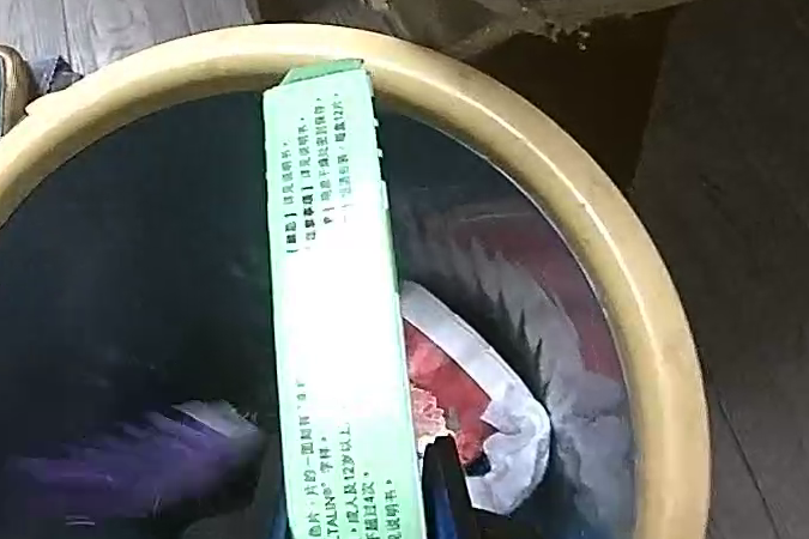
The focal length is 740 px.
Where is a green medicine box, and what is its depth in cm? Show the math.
Location: (344, 413)
Opposite edges: (283, 485), (420, 470)
Apparent span = √((420 - 283)² + (485 - 470)²) = 138 px
Real span ≈ 1.9 cm
Depth = focal length × real span / apparent span = 740 × 1.9 / 138 = 10.2 cm
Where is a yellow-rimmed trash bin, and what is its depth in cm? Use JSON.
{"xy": [652, 276], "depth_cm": 17.4}
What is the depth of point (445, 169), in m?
0.23
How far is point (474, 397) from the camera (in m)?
0.37
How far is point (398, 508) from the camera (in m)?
0.09
